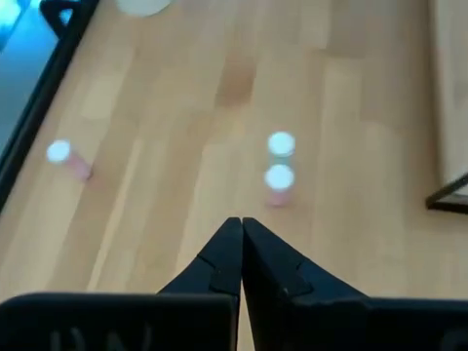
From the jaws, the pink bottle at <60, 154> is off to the left as seen in the photo.
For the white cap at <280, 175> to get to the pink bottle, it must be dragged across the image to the left.
